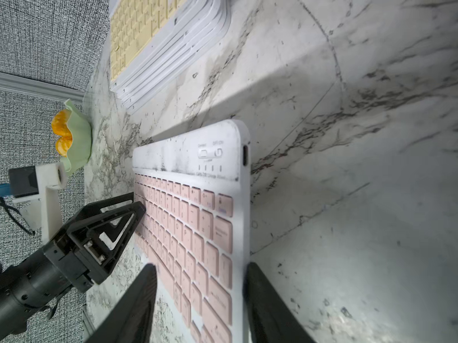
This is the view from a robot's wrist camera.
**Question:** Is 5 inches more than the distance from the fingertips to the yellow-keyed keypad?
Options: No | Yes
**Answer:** No

